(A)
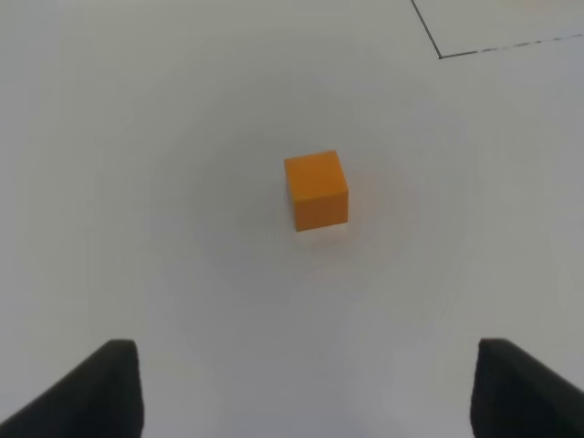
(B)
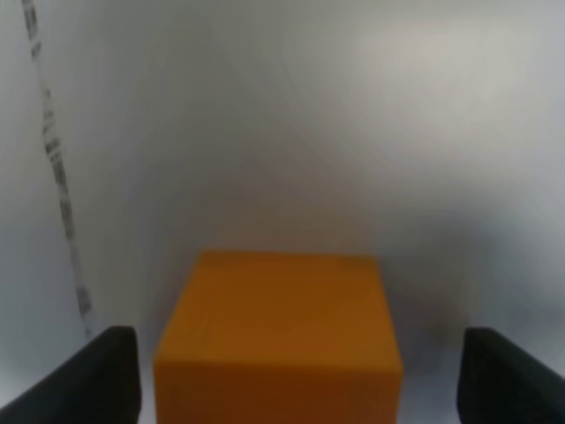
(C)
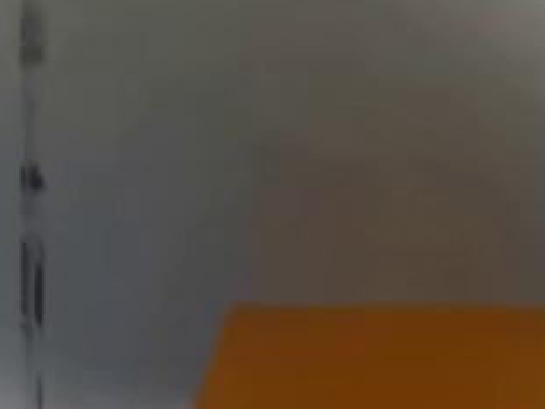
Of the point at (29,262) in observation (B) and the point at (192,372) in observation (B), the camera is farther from the point at (29,262) in observation (B).
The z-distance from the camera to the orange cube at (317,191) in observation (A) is 29 cm.
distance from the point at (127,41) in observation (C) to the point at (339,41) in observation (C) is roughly 3 cm
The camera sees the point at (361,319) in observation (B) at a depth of 10 cm.
